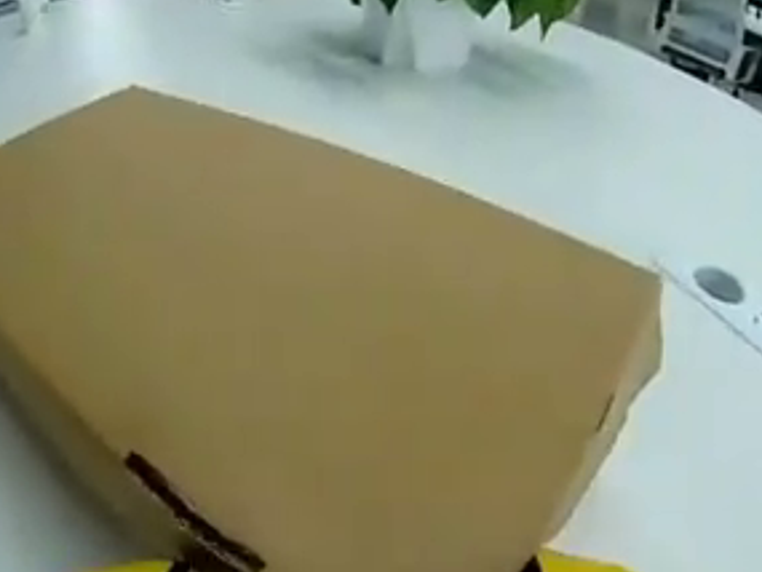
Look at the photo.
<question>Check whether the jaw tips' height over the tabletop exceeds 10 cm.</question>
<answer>No.</answer>
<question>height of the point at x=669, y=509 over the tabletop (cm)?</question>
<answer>0.0</answer>
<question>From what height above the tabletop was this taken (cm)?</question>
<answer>19.4</answer>
